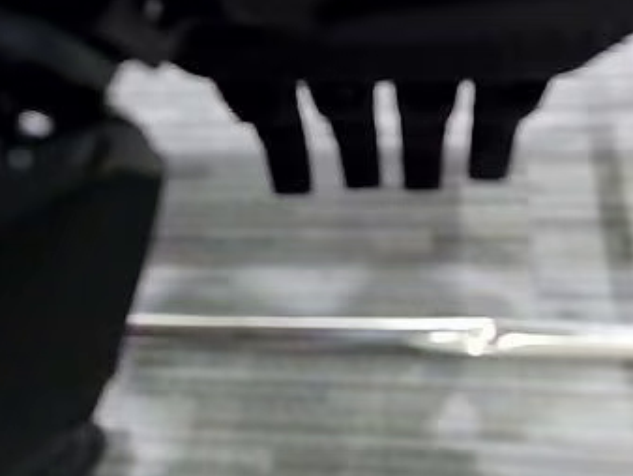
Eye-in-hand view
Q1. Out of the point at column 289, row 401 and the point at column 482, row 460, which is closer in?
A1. The closer one is the point at column 482, row 460.

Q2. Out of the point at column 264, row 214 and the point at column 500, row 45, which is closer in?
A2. The closer one is the point at column 500, row 45.

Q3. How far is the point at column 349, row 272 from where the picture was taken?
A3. Estimated at 0.65 m.

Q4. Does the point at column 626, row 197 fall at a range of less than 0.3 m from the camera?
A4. No

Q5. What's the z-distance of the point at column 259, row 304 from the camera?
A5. 0.66 m from the camera.

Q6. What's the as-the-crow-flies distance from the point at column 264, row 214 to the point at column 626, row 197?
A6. About 0.43 m.

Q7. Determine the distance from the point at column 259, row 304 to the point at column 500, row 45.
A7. I get 0.61 m.

